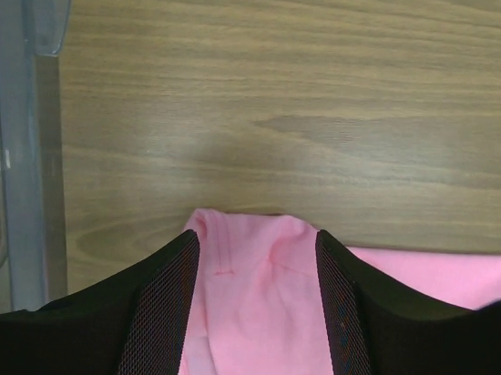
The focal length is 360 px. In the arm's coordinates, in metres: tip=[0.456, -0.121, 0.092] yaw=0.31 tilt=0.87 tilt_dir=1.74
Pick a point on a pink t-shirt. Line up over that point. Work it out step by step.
Pink t-shirt: pixel (256, 353)
Spot straight below the gripper: (243, 219)
Error right in the picture ≈ 0.008 m
Error up in the picture ≈ -0.087 m
Picture right, in the arm's axes = (cos(yaw), sin(yaw)) = (cos(0.31), sin(0.31)) = (0.952, 0.305)
Picture up, in the arm's axes = (-sin(yaw), cos(yaw)) = (-0.305, 0.952)
Move = error right × picture right + error up × picture up = 0.008 × (0.952, 0.305) + (-0.087) × (-0.305, 0.952) = (0.034, -0.080) m
Goal = tip + move = (0.456, -0.121) + (0.034, -0.080) = (0.490, -0.201) m
Length of the move = √(0.034² + (-0.080)²) = 0.087 m
Lined up to begin with (within 0.02 m)? 0.087 ≥ 0.02, so no
